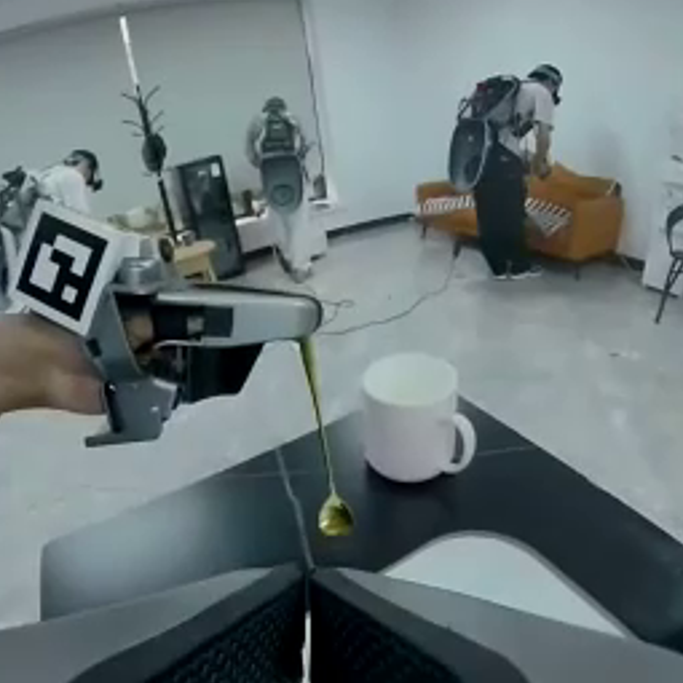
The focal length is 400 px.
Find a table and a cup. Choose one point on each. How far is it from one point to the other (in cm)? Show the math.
Table: at (159, 539), depth ≈ 33.7 cm
Cup: at (411, 419), depth ≈ 31.7 cm
Offset in the image plane ≈ 24.4 cm
Depth offset = 33.7 - 31.7 = 2.0 cm
Straight-line distance = √(offset in the image plane² + depth offset²) = √(24.4² + 2.0²) = 24.5 cm
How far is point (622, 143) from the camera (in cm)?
229.6
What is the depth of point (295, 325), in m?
0.26
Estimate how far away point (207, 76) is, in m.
3.12
